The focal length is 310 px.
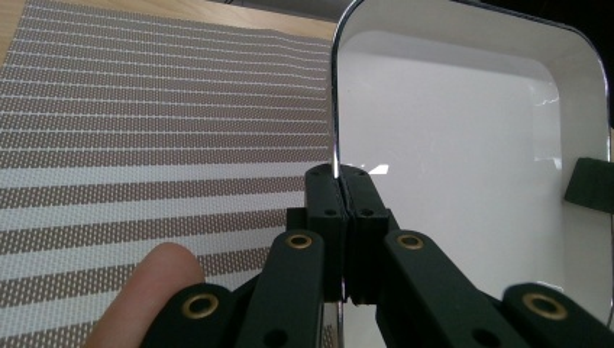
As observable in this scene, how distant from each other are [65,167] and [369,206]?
0.164 m

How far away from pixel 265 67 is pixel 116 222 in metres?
0.167

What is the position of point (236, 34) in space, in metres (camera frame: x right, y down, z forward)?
(-0.061, -0.123, 0.276)

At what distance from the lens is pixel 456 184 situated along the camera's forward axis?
0.522ft

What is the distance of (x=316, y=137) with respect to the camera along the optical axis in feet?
0.768

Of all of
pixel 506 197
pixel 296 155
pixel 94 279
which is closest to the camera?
pixel 94 279

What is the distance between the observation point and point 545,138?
174 mm

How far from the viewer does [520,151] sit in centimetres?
17.1

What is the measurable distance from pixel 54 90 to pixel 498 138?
0.258 metres

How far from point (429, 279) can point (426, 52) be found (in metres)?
0.142

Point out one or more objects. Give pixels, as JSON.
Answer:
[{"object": "person", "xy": [155, 280]}]

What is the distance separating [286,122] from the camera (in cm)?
23.3

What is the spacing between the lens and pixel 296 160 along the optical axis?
215 millimetres

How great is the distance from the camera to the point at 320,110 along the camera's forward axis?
0.253m

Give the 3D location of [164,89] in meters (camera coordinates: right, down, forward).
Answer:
(-0.097, -0.058, 0.214)

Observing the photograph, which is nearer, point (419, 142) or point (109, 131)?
point (419, 142)

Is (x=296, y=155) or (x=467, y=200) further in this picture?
(x=296, y=155)

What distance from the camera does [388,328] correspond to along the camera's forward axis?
0.071 m
